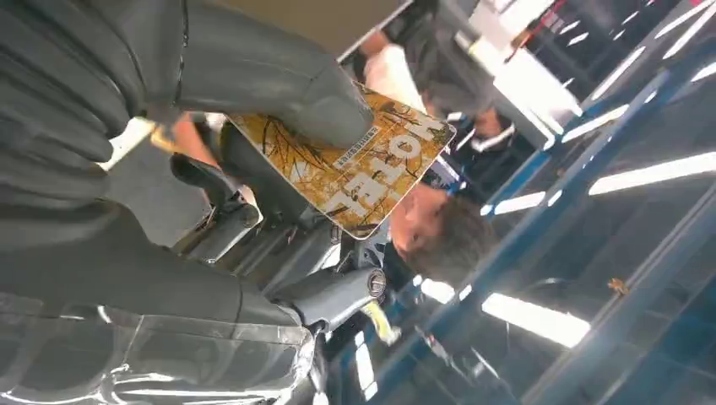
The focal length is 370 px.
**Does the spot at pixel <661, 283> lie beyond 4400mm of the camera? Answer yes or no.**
No

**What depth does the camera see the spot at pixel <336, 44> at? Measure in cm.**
30.6cm

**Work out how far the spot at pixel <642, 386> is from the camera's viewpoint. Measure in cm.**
182.0cm

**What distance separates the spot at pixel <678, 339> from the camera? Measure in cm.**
182.7cm

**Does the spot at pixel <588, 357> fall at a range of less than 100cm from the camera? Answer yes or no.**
No

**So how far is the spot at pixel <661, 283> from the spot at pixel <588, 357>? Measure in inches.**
22.4in

